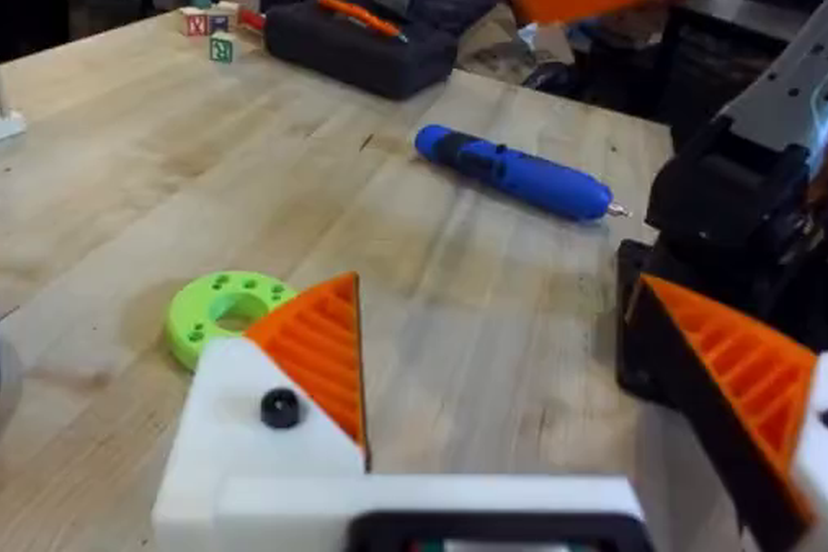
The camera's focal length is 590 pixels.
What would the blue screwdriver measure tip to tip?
230 millimeters
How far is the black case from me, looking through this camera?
765 millimeters
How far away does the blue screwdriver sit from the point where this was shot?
592 millimeters
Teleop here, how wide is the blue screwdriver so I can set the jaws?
47 millimeters
